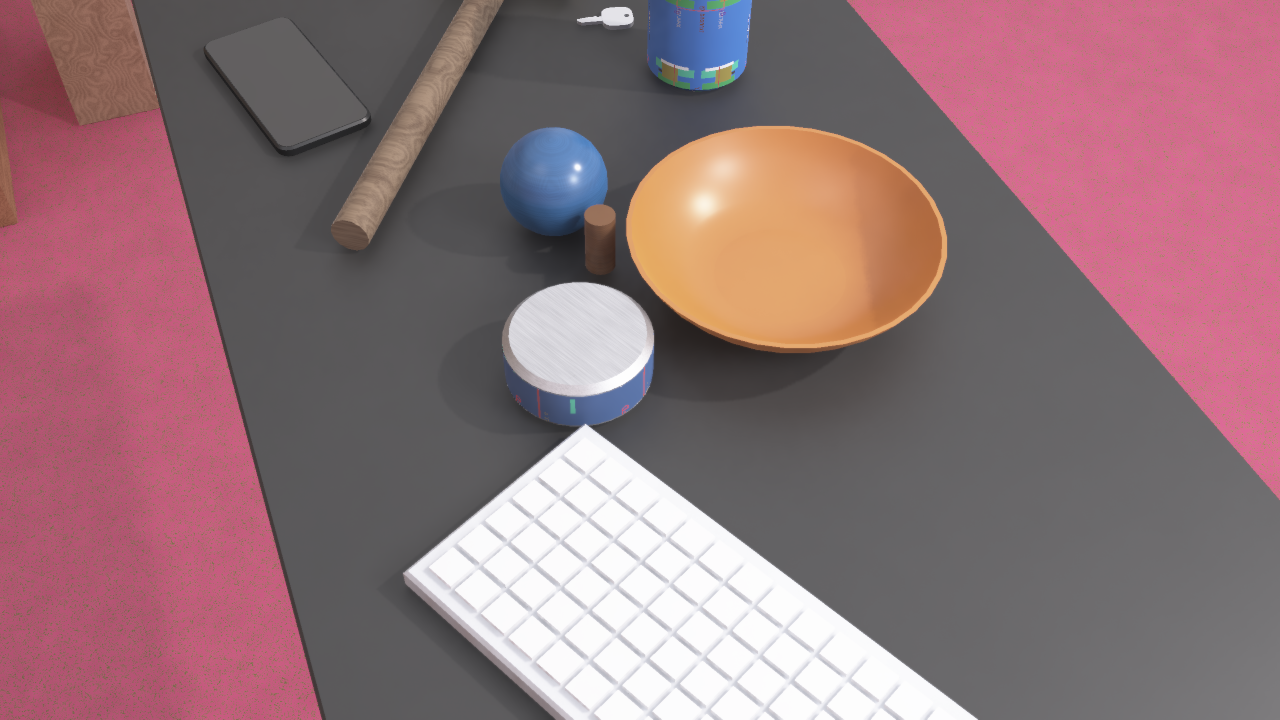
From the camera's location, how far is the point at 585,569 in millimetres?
656

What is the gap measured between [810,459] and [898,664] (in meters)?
0.135

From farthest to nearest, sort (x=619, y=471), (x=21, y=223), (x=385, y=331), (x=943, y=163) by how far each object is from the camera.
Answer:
1. (x=21, y=223)
2. (x=943, y=163)
3. (x=385, y=331)
4. (x=619, y=471)

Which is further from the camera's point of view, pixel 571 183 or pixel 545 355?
pixel 571 183

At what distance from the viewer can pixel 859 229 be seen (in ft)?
2.713

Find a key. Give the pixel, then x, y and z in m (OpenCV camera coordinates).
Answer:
(611, 18), at (-0.021, -0.254, 0.982)

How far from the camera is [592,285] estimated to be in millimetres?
758

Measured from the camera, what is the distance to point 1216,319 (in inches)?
78.60

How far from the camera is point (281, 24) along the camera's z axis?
3.163 ft

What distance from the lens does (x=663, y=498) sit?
68.4 centimetres

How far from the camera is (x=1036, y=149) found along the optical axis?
2.250m

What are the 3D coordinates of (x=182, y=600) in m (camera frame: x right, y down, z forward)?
(-0.575, 0.302, 1.659)

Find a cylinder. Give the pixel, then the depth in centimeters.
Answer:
(600, 239), 79.0 centimeters

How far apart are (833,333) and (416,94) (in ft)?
1.082

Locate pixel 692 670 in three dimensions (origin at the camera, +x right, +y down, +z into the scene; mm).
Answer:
(25, 147, 624)

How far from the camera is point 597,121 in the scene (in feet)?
2.983

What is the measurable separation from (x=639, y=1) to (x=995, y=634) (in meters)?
0.565

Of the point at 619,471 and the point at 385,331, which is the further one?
the point at 385,331

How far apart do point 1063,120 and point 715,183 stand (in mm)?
1647
